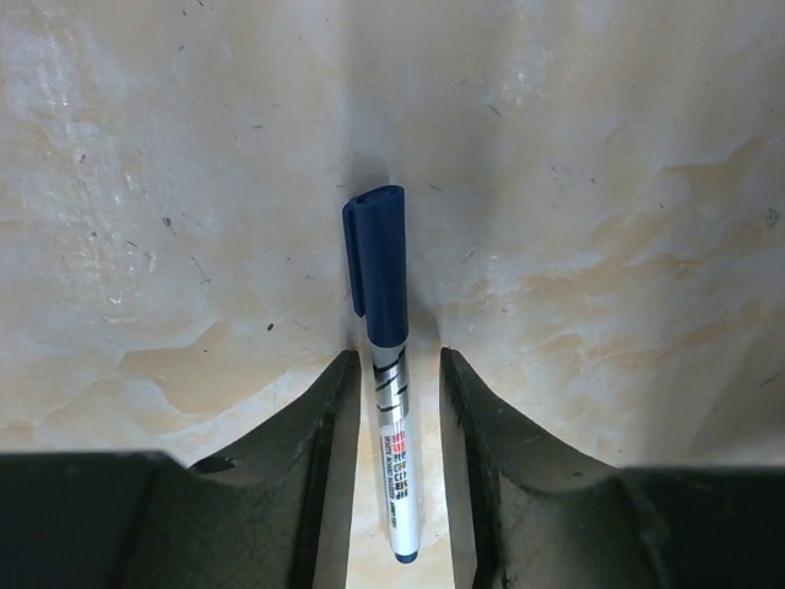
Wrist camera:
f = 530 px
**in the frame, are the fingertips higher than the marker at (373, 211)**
no

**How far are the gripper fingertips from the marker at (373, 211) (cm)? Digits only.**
4.7

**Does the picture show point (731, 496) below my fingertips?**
yes

